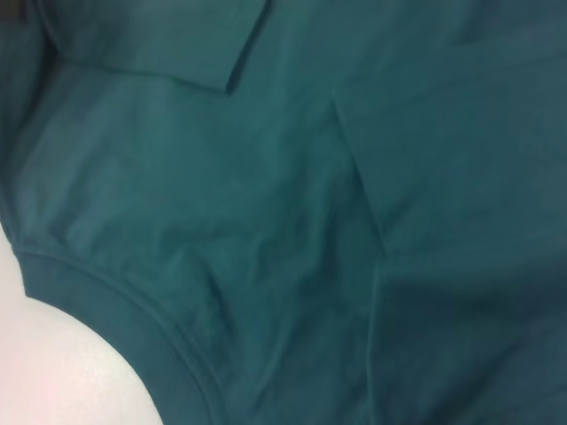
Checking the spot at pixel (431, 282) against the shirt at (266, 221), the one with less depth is the spot at pixel (431, 282).
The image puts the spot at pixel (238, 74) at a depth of 297 mm.
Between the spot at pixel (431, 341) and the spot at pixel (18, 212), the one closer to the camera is the spot at pixel (431, 341).
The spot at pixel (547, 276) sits 205 mm from the camera.
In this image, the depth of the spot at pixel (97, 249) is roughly 275 mm.
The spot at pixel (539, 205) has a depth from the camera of 220 mm.
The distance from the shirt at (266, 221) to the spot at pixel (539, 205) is 117 mm.
